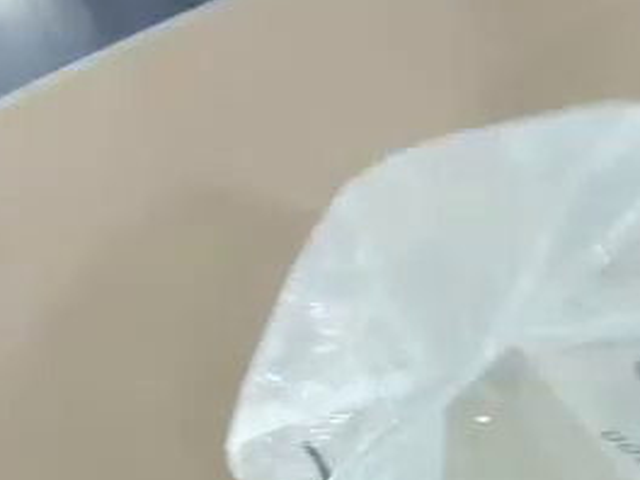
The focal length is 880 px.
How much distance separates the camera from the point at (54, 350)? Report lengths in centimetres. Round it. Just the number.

40

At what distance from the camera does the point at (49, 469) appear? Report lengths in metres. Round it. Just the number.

0.40

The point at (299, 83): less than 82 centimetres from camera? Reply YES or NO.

YES

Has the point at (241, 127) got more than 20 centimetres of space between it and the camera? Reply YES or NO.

YES

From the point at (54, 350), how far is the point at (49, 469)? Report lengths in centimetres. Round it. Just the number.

6

